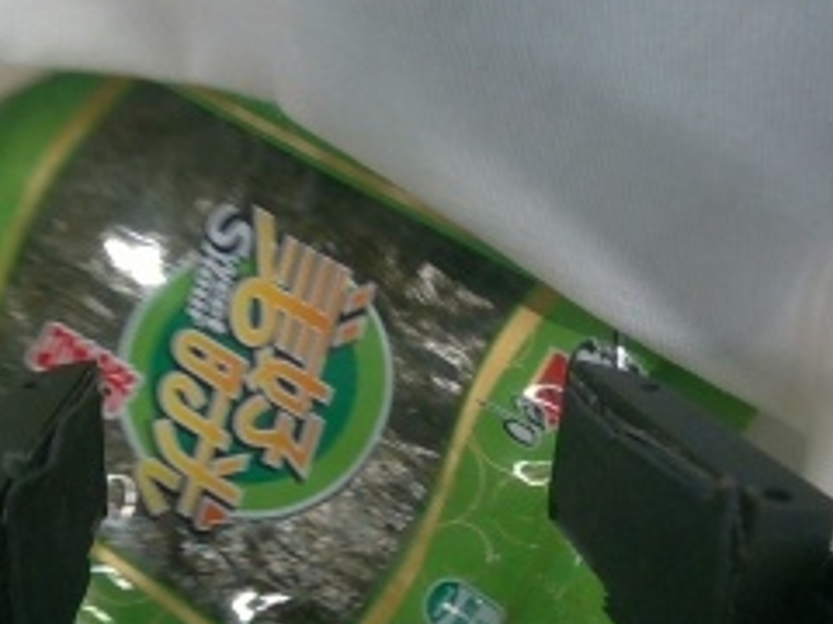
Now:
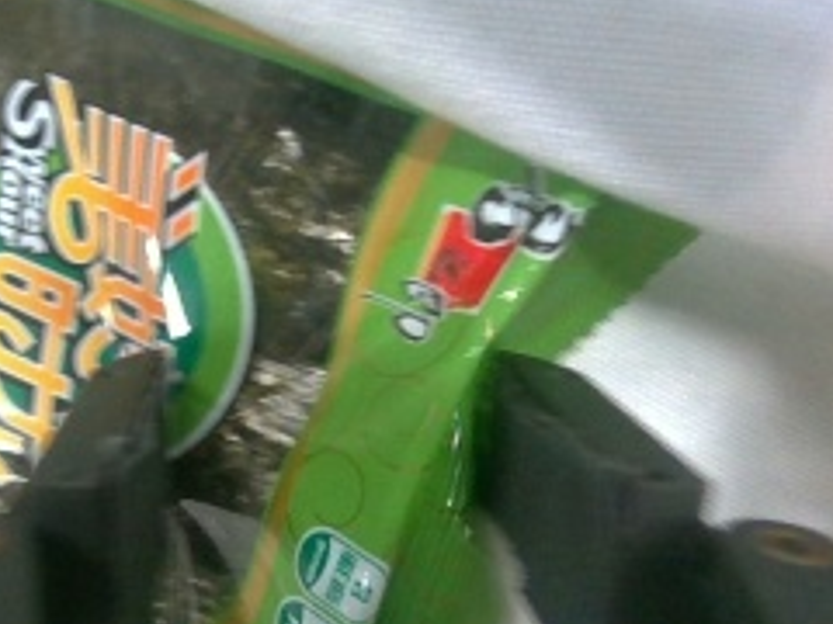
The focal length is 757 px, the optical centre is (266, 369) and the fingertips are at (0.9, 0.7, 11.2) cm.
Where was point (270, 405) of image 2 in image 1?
[397, 474]
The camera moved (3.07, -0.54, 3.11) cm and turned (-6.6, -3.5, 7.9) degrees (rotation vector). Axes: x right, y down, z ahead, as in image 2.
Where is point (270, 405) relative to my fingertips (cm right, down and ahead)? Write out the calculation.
In image 1: (397, 474)
Lens distortion: small
With the camera's turn undone = (397, 474) rotated by (6.6, 3.5, -7.9) degrees = (451, 365)
Shift in x = 451 - 270 = 181 px
Pixels from centre = 451 - 266 = 185 px
Depth = (focal length * move right - pixels from centre * move ahead) / shift = (757 * 3.07 - 185 * 3.11) / 181 = (2323.99 - 575.35) / 181 = 1748.64 / 181 = 9.7 cm
Right of the camera = (x - centre x) * depth / focal length = (270 - 266) * 9.7 / 757 = 0.1 cm
Down from the camera = (y - centre y) * depth / focal length = (405 - 369) * 9.7 / 757 = 0.5 cm
From the fingertips = (right, down, depth) - fingertips = (0.1, 0.5, 9.7) - (0.9, 0.7, 11.2) = (-0.8, -0.2, -1.5) cm
Between the fingers? yes
